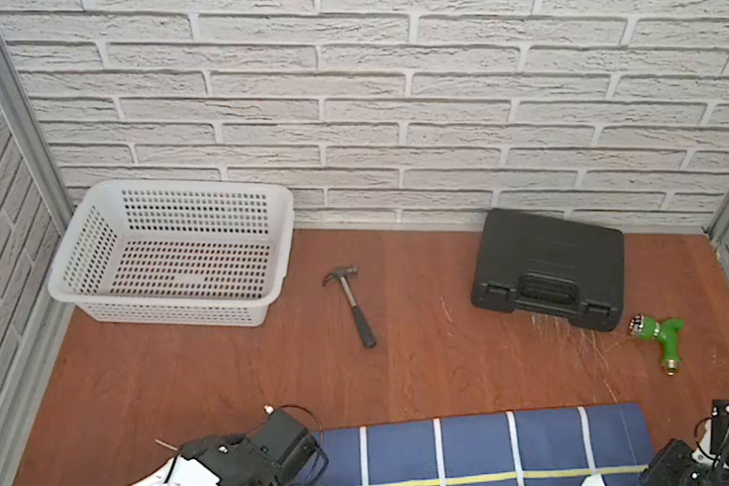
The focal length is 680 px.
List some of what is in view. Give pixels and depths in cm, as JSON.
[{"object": "black plastic tool case", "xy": [573, 269], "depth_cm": 110.1}, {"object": "hammer with black handle", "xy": [343, 274], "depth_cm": 115.0}, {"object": "white plastic basket", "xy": [139, 250], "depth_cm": 119.0}]
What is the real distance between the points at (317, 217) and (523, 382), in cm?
48.4
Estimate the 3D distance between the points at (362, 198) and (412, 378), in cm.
36.0
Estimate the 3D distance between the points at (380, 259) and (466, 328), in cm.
20.4
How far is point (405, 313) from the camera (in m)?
1.123
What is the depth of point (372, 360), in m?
1.056
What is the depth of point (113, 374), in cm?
104.1
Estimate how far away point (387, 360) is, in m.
1.056
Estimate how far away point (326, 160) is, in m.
1.167
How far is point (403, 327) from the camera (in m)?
1.098
